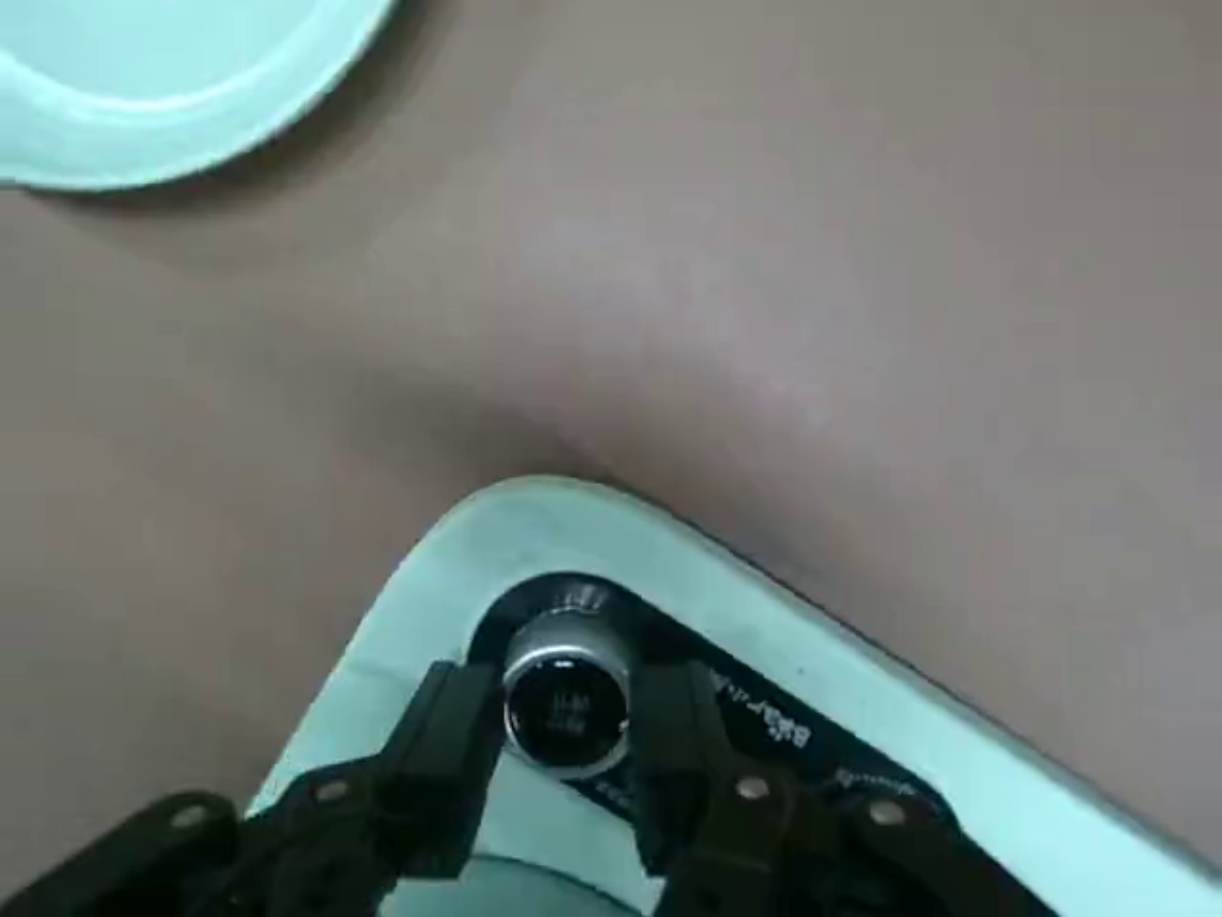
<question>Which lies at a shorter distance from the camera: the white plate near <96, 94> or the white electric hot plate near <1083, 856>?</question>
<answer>the white electric hot plate</answer>
